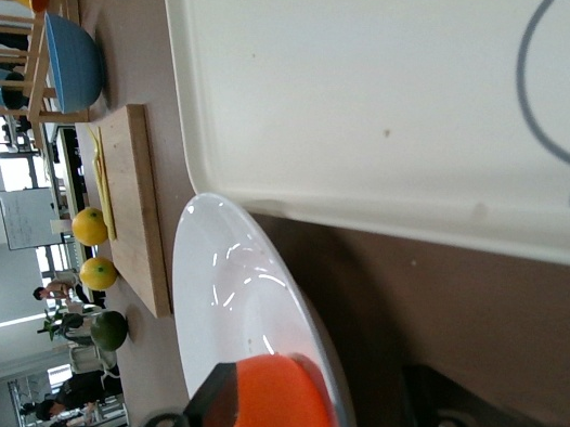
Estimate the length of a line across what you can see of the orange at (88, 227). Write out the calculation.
Actual span ≈ 6.5 cm
Edges: (83, 209), (94, 245)
Span in pixels = √((94 - 83)² + (245 - 209)²) = 38 px
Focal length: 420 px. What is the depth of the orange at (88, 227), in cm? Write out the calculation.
Depth = focal length · actual span / span in pixels = 420 · 6.5 / 38 = 71.8 cm
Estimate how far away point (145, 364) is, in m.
0.696
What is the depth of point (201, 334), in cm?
28.4
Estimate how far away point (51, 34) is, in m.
0.545
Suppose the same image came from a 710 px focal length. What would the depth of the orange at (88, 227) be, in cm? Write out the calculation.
Depth = focal length · actual span / span in pixels = 710 · 6.5 / 38 = 121.4 cm
